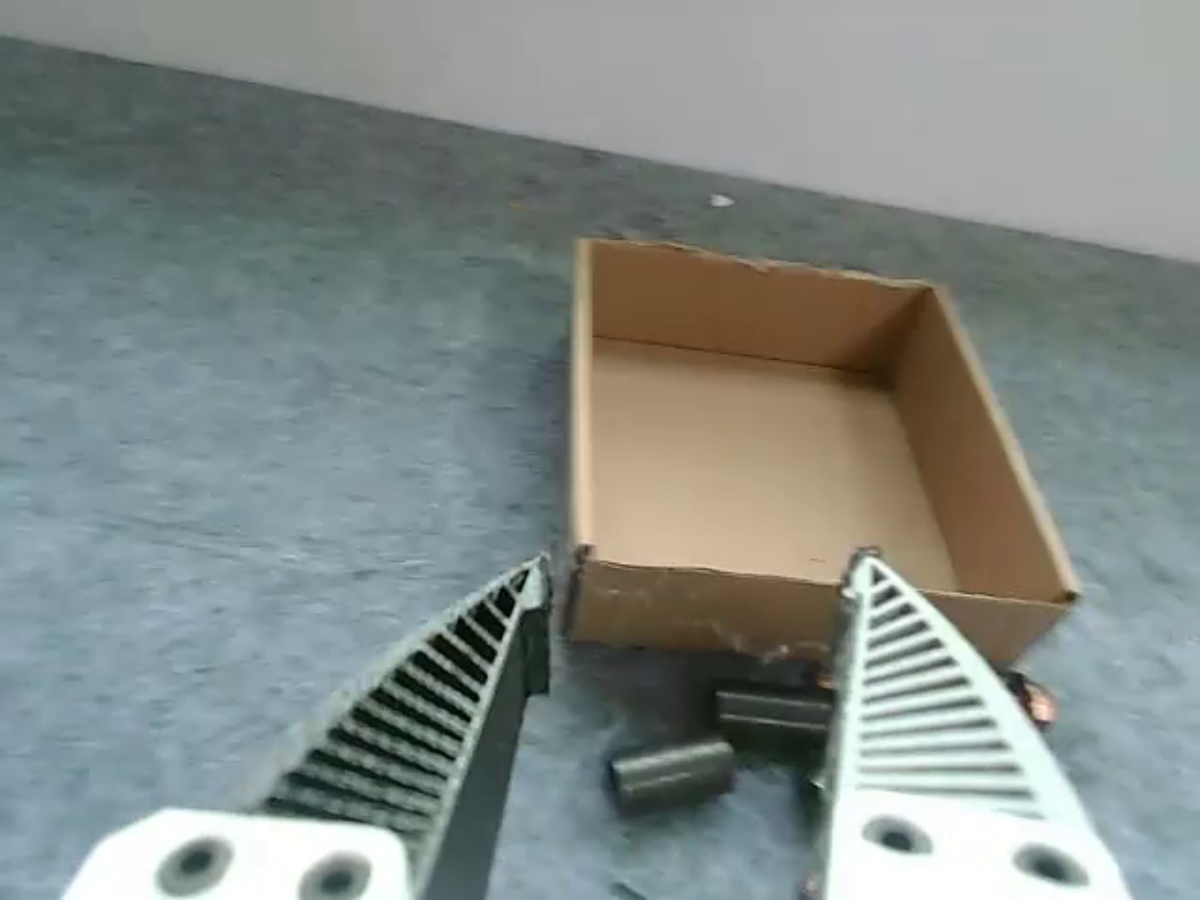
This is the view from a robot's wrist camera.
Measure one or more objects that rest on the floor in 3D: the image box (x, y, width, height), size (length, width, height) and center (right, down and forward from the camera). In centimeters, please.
1. open cardboard box: [566, 240, 510, 424]; [15.6, 15.2, 5.2]; [6.3, -0.2, 31.0] cm

